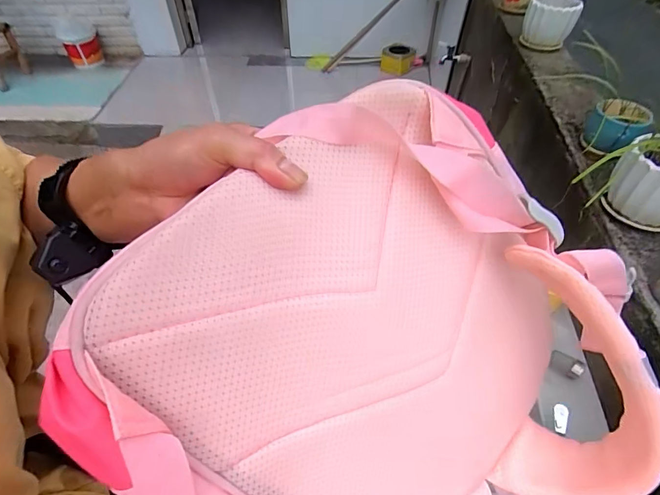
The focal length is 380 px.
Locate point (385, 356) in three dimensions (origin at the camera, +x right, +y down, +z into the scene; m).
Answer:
(0.037, 0.074, 0.251)

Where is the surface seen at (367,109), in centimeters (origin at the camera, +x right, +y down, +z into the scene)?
(2.4, -8.7, 25.2)

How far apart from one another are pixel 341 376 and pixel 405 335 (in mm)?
52

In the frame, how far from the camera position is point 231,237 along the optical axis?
8.44 inches

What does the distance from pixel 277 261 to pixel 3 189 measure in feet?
0.716

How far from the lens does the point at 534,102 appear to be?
3.358ft

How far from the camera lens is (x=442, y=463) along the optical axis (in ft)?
0.957

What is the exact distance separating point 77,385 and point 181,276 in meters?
0.070

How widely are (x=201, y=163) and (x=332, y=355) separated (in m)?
0.143

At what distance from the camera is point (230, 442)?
20.7cm

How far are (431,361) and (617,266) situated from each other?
129mm

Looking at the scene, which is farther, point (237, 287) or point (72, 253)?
point (72, 253)

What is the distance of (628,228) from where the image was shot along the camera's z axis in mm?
649

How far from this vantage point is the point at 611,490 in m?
0.266

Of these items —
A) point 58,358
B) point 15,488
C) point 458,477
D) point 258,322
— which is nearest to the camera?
point 58,358

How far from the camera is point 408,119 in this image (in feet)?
0.896

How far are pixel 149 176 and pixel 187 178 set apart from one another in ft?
0.078

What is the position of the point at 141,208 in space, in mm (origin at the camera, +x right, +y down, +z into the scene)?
(-124, -25, 251)

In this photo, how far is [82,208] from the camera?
10.83 inches

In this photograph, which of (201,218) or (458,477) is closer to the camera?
(201,218)

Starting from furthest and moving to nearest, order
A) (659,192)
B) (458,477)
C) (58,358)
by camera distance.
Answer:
(659,192) → (458,477) → (58,358)

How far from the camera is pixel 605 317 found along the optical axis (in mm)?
232

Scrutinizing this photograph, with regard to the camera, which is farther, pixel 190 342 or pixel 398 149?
pixel 398 149
